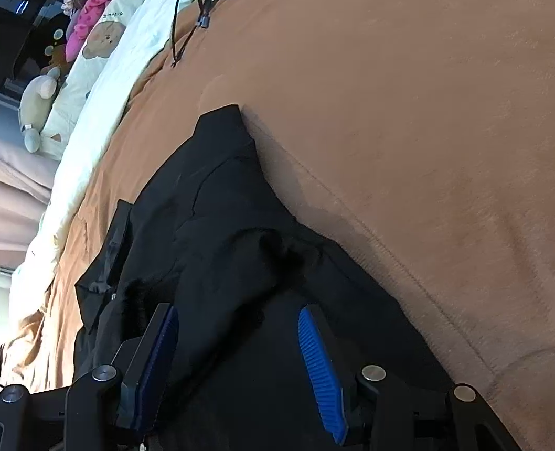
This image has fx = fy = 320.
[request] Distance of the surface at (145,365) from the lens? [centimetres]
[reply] Approximately 7.8 centimetres
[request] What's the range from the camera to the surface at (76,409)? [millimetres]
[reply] Approximately 56 millimetres
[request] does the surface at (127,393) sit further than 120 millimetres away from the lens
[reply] No
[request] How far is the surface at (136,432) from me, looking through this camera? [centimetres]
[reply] Approximately 6.0 centimetres
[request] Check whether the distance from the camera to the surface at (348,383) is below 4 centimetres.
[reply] No
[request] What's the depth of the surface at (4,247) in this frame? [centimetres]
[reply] Approximately 123.8 centimetres
